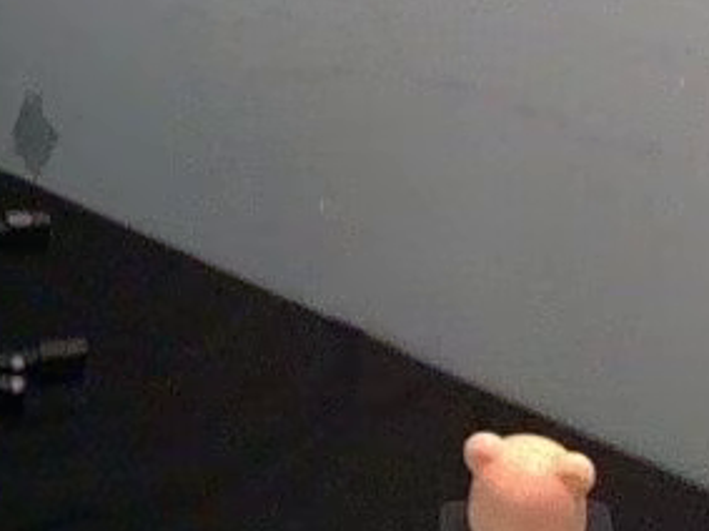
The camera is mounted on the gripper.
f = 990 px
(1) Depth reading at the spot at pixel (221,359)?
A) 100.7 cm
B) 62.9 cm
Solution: B)
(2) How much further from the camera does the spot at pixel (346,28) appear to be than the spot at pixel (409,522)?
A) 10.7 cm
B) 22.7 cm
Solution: A)
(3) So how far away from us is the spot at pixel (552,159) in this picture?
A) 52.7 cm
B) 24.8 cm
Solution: A)
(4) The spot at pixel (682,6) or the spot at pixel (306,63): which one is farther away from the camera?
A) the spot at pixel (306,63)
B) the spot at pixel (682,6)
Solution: A)
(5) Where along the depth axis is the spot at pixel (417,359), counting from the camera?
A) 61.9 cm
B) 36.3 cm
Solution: A)
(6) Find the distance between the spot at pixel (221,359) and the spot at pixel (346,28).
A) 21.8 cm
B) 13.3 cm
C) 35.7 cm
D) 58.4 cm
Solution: A)
